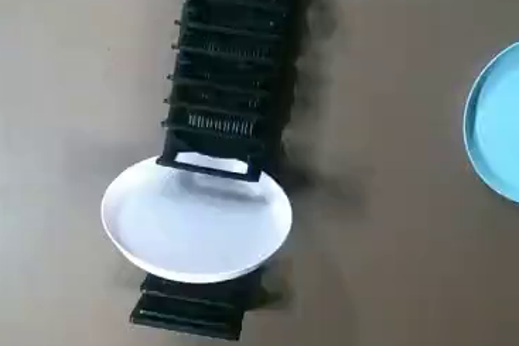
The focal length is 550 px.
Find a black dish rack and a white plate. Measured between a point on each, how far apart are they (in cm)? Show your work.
Black dish rack: at (239, 24), depth ≈ 55.9 cm
White plate: at (187, 226), depth ≈ 55.0 cm
Difference in the image plane ≈ 21.2 cm
Depth difference = 55.9 − 55.0 = 0.9 cm
Straight-line distance = √(difference in the image plane² + depth difference²) = √(21.2² + 0.9²) = 21.2 cm
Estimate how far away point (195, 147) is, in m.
0.582
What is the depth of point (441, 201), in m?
0.622
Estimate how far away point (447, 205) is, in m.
0.623
